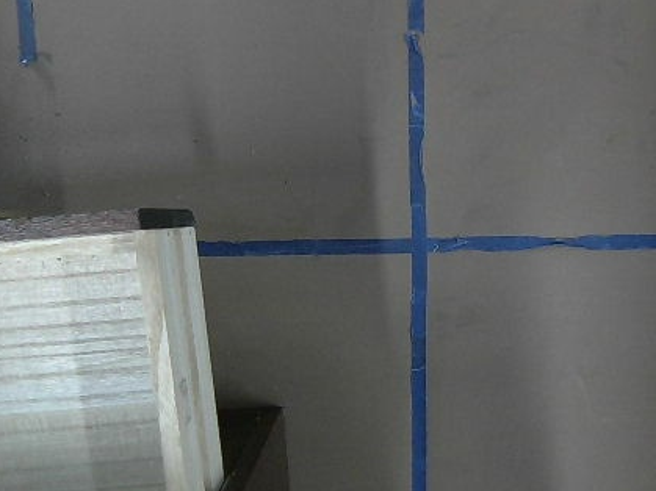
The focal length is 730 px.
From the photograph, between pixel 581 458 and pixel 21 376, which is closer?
pixel 21 376

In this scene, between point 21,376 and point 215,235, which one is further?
point 215,235

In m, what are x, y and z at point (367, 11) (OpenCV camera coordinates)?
(0.025, -0.146, 0.465)

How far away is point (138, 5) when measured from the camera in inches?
18.74

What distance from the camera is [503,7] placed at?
0.457 m

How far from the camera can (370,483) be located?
499mm

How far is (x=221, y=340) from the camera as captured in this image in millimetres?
496

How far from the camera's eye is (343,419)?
1.626 feet

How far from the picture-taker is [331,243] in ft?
1.584

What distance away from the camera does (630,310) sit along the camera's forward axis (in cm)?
47.2

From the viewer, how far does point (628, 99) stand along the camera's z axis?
1.500 feet

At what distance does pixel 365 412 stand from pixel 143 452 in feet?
0.551

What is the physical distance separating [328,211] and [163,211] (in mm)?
172

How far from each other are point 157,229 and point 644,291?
32.3 cm

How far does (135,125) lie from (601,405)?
0.361 meters

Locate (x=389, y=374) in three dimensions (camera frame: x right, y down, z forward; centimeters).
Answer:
(4.1, 8.8, 49.0)

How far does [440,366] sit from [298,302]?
4.16 inches

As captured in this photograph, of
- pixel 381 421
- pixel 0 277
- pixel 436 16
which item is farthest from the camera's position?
pixel 381 421

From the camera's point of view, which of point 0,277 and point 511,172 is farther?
point 511,172

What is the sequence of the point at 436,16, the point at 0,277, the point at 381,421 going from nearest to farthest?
the point at 0,277 < the point at 436,16 < the point at 381,421

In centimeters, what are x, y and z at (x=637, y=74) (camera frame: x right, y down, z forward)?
(19.7, -10.9, 45.5)

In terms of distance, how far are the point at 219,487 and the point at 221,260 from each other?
0.162 m

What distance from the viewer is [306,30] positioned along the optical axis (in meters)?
0.469
